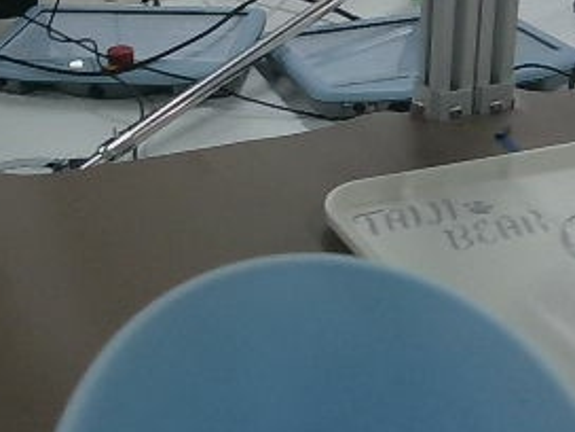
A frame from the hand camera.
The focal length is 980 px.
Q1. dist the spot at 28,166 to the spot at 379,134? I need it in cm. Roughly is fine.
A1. Approximately 34 cm.

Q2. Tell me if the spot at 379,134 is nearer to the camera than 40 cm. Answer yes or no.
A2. No.

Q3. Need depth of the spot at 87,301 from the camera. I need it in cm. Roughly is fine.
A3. Approximately 50 cm.

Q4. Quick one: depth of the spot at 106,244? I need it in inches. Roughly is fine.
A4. Approximately 22 in.

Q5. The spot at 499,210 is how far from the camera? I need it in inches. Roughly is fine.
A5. Approximately 23 in.

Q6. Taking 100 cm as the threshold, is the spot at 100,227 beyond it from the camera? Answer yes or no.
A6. No.

